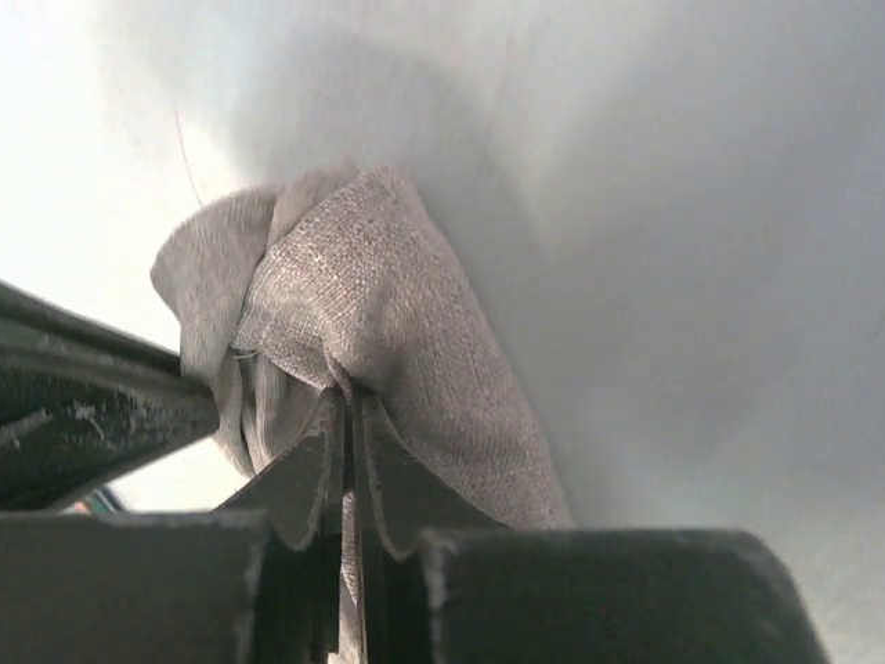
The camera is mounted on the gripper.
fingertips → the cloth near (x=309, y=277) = 1.5 in
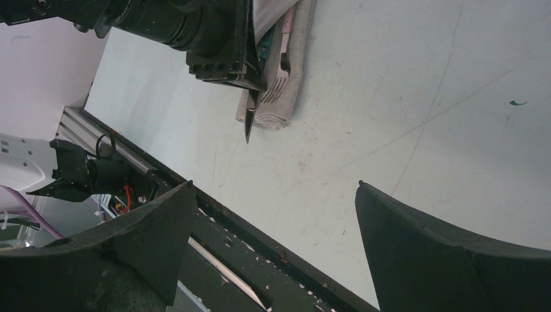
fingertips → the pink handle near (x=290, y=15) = 11.8 in
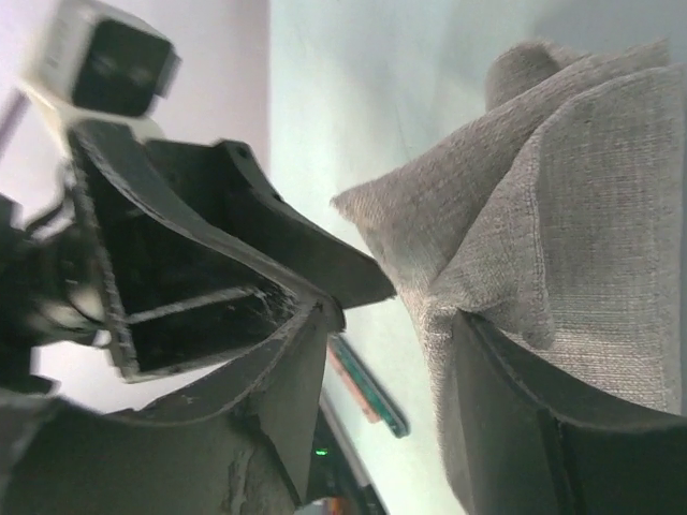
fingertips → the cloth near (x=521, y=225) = 2.0 in
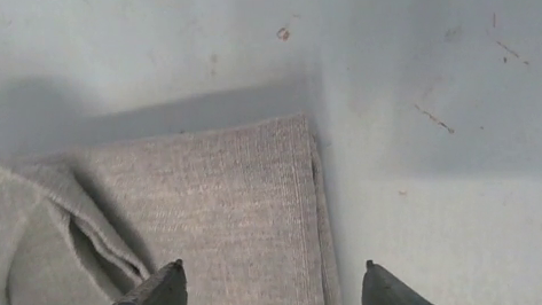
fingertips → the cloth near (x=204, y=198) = 2.3 in
